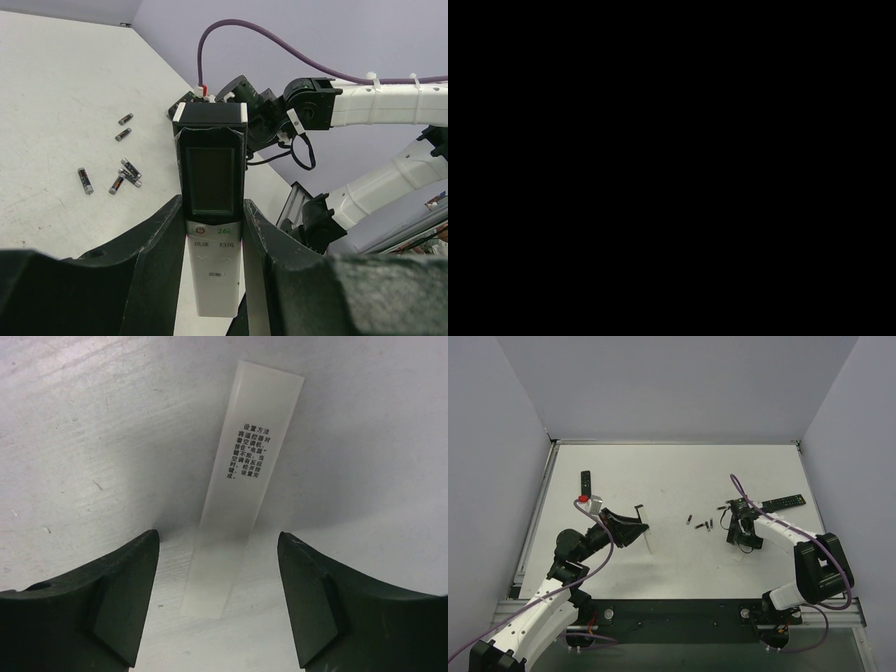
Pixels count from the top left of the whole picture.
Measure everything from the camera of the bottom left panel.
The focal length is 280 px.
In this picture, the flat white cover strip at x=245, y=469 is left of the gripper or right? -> right
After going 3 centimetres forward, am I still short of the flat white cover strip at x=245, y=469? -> no
